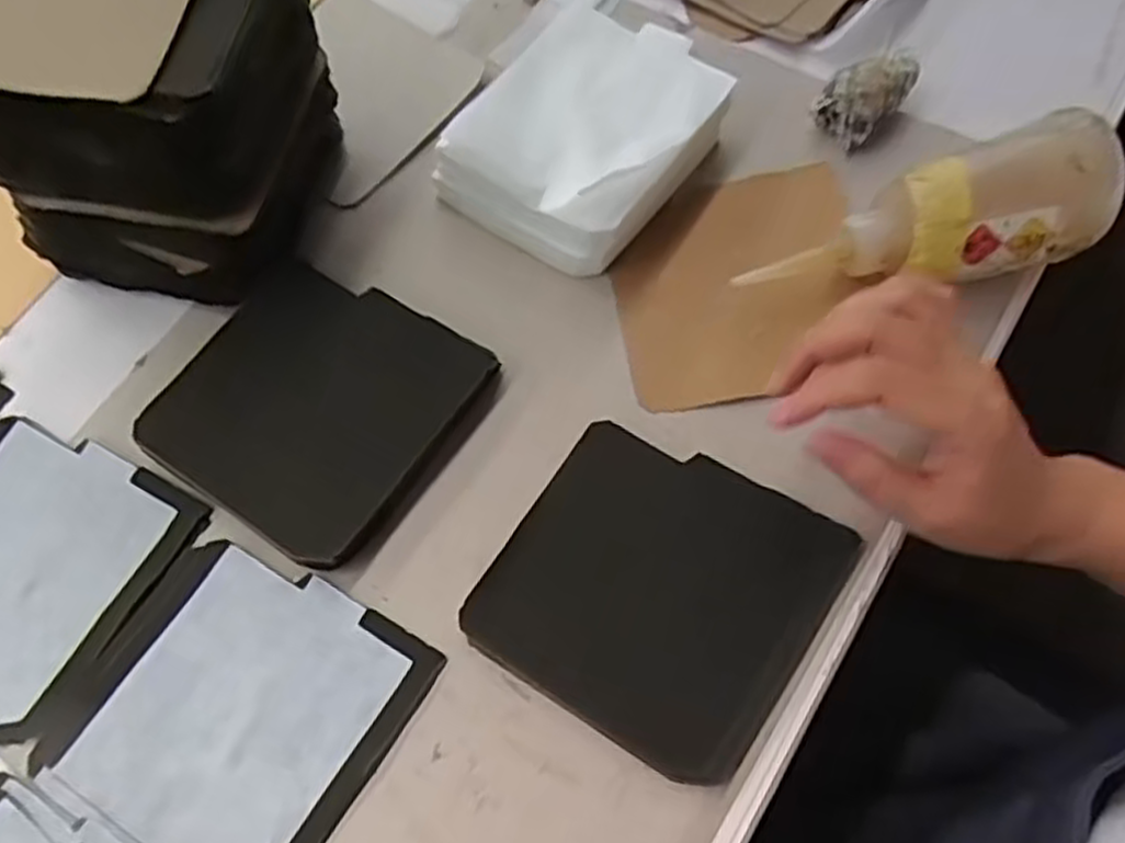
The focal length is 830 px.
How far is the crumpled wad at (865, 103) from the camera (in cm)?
45.1
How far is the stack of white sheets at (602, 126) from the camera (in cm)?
43.9
